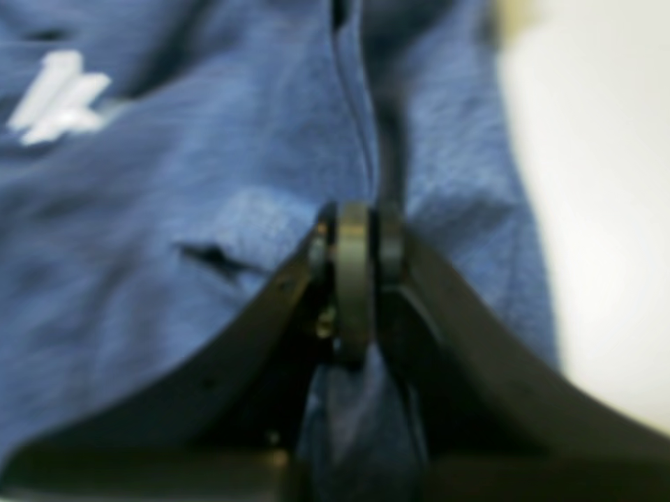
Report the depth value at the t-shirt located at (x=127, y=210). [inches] 6.0
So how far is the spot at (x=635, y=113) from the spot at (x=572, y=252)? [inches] 2.6
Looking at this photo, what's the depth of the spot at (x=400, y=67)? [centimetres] 14.5
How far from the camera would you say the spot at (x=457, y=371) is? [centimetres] 6.1
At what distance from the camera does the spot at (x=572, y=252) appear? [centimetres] 13.6
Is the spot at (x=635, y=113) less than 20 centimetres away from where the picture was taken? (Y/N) Y
